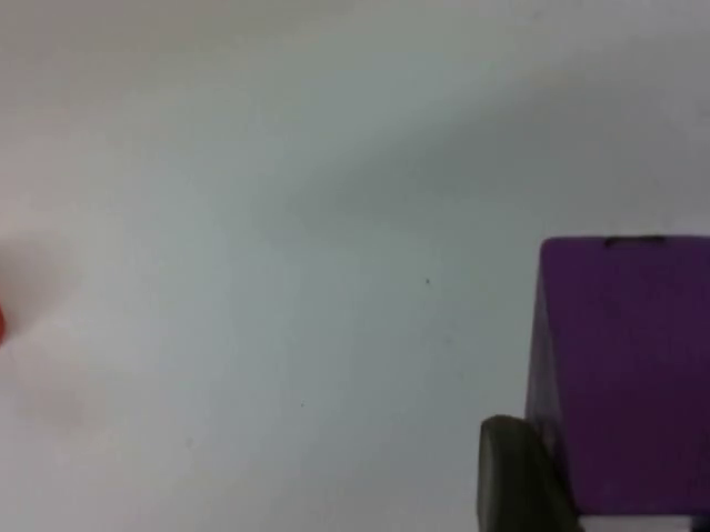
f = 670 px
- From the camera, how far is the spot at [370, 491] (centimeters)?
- Roughly 27.4 centimeters.
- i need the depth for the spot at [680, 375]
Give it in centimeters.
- 9.5 centimeters or so.
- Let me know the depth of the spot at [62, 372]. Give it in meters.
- The spot at [62, 372] sits about 0.246 meters away.
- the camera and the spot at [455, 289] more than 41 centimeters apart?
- No.
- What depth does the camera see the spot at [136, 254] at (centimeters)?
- Its depth is about 24.0 centimeters.
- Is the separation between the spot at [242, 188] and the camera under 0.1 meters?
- No.
